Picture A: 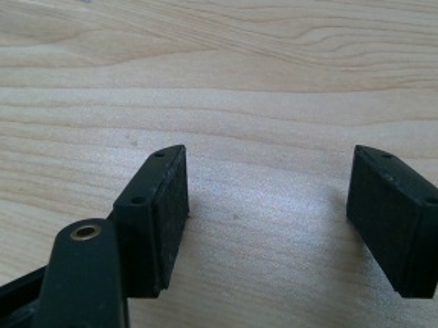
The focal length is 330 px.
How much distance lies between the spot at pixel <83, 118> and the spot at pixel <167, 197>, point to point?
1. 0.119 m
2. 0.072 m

2

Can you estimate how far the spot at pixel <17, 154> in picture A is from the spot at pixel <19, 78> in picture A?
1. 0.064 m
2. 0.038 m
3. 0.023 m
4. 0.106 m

2

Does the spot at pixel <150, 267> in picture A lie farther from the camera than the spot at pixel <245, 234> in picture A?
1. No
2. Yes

1

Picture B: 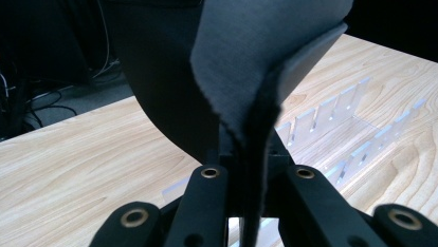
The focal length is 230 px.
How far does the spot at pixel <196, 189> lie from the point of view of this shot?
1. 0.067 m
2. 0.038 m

1

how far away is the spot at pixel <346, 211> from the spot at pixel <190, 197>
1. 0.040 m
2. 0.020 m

1

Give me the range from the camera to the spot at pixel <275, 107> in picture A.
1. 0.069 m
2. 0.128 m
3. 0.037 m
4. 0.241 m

2

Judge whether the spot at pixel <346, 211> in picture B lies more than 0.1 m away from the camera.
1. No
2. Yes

1

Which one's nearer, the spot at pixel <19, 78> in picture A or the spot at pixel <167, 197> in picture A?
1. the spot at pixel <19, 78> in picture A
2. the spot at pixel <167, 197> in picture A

2

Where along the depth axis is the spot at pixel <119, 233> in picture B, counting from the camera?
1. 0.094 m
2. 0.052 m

2

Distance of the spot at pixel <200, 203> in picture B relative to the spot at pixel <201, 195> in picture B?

0.003 m

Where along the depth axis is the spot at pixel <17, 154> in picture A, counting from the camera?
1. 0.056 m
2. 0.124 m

2

